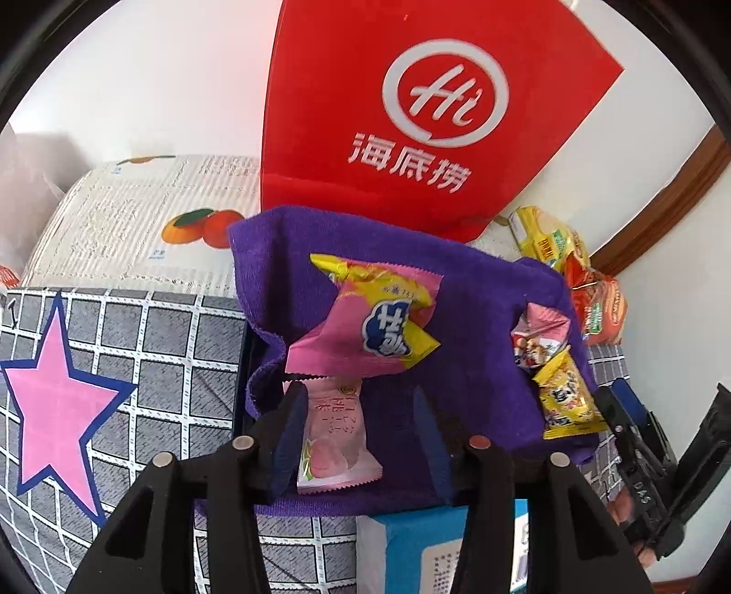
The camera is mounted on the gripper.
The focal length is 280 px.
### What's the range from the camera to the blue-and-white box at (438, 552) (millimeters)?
103 millimeters

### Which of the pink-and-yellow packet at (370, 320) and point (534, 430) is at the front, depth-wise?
the pink-and-yellow packet at (370, 320)

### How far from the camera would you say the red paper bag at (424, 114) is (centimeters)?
14.6 centimeters

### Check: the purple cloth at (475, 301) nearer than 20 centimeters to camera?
no

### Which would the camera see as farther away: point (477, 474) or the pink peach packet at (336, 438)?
the pink peach packet at (336, 438)

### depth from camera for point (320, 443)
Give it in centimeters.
14.3 centimeters

